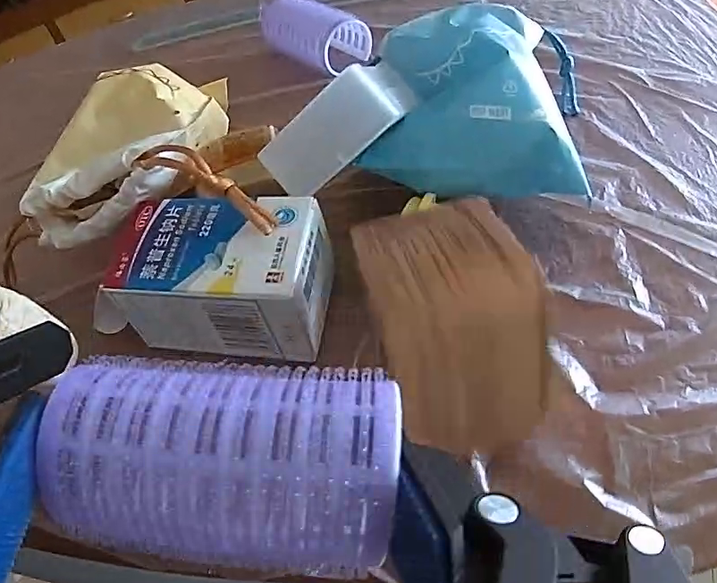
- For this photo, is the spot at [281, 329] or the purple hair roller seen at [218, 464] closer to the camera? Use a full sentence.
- Weighing the spot at [281, 329] against the purple hair roller seen at [218, 464] for camera distance, the nearer is the purple hair roller seen at [218, 464].
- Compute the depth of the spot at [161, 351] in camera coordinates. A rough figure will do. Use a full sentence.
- The camera is separated from the spot at [161, 351] by 9 inches.
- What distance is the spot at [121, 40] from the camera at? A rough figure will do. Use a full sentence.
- The distance from the camera to the spot at [121, 40] comes out to 16 inches.
